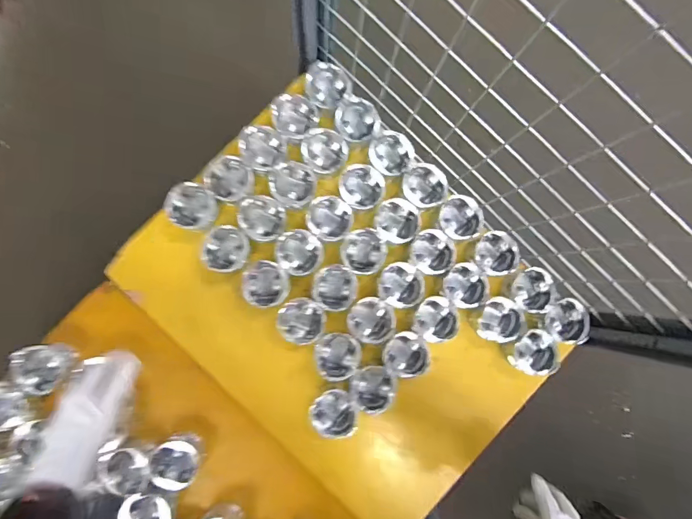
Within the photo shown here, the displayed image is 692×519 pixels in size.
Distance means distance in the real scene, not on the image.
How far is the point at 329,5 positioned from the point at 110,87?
0.85 meters

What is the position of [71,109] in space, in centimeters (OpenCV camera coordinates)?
(-71.5, -39.1, 106.2)

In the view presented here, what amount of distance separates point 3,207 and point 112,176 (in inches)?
11.01

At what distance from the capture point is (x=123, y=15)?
3.571ft

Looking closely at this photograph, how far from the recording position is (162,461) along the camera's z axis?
2.023 ft

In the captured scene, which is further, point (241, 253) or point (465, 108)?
point (241, 253)

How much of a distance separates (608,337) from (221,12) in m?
1.33

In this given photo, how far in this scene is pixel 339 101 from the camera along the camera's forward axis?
2.243ft

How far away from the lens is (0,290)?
99.2 cm

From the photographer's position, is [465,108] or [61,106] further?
[61,106]

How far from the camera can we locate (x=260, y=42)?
1339 mm

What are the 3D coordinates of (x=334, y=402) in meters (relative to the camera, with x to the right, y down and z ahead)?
(-0.018, 0.226, 0.650)

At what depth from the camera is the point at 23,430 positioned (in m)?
0.61

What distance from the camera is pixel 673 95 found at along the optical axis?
308 mm

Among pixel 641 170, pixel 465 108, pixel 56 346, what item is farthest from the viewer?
pixel 56 346

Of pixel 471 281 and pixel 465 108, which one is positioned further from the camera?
pixel 471 281

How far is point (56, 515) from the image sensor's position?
0.37m

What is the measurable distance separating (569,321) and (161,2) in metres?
1.30

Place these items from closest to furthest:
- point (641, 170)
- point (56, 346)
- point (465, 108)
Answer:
point (641, 170)
point (465, 108)
point (56, 346)

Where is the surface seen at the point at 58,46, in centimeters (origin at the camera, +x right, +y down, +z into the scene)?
(-73.6, -54.5, 104.5)

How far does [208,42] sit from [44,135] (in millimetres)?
548

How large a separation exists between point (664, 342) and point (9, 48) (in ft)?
4.87

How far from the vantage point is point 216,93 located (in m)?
1.33
